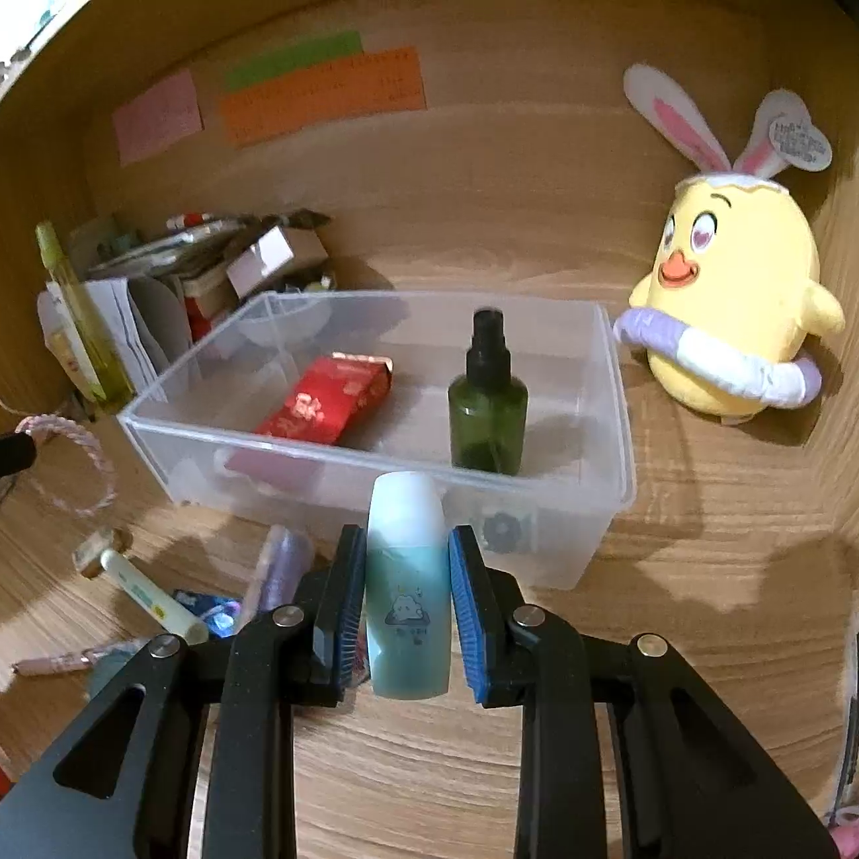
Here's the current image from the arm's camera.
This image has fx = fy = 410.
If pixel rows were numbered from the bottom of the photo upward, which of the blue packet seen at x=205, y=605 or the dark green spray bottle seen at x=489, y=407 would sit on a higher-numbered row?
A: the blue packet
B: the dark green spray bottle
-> B
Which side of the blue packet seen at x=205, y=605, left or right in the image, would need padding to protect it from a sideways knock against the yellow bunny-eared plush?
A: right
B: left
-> A
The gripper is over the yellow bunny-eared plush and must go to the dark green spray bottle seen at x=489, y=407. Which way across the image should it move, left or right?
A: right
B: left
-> B
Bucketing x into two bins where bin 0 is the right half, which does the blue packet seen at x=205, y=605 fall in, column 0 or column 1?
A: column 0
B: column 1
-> B
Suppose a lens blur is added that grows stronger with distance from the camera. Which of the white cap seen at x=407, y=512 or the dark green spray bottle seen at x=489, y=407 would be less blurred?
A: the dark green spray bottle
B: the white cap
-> B
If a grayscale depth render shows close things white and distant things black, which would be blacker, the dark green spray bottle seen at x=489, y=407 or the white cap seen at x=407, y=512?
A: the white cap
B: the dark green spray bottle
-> B
